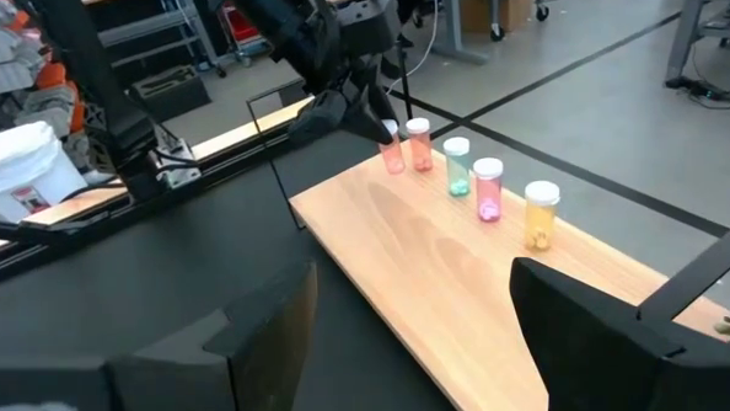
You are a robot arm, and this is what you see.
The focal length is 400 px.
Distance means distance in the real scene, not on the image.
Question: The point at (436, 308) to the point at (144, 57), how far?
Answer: 4.19 m

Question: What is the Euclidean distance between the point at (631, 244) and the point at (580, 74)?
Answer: 1.55 m

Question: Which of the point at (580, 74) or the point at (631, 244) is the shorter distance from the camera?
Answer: the point at (631, 244)

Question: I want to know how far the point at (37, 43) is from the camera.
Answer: 2.38 m

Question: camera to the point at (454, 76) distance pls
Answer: 2.91 m

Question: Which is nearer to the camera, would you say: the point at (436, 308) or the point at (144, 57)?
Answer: the point at (436, 308)

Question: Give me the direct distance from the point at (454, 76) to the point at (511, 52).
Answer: 0.57 m

